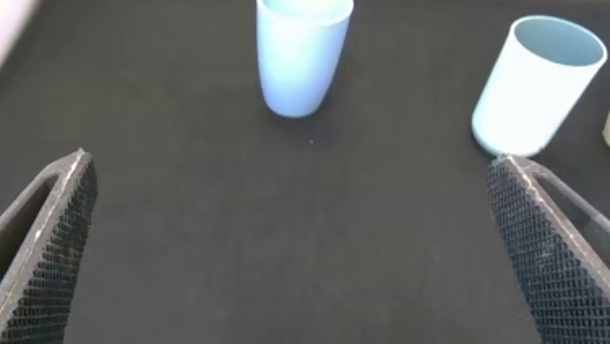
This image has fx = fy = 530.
- For this image, is the camera closer to pixel <159, 215> or not, when compared with pixel <317, 325>?
= no
- Work out how far pixel <179, 98> is from the camera's viewpoint. (in inches) Just the number.
= 19.6
- camera distance: pixel <237, 325> less than pixel <33, 244>?
= no
- Please report how much more distance separates the camera from pixel <231, 284> than from pixel <562, 336>. (in inches) Just the number.
= 10.1
